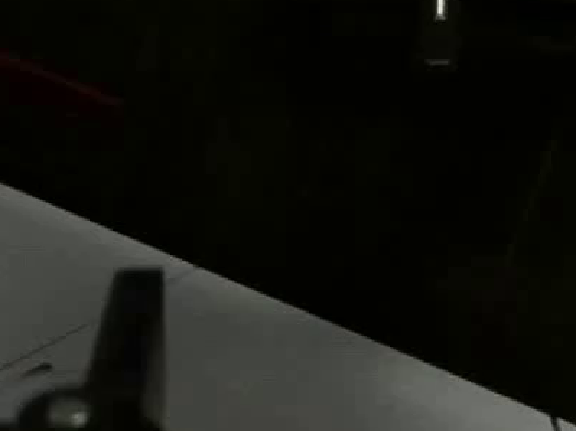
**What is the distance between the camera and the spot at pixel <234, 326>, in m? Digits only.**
1.07

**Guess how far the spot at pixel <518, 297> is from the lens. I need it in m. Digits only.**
1.26

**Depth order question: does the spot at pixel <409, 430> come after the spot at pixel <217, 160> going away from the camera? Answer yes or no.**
No

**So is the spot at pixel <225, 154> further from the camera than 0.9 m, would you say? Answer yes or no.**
Yes

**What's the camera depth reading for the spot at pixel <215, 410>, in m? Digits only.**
0.77

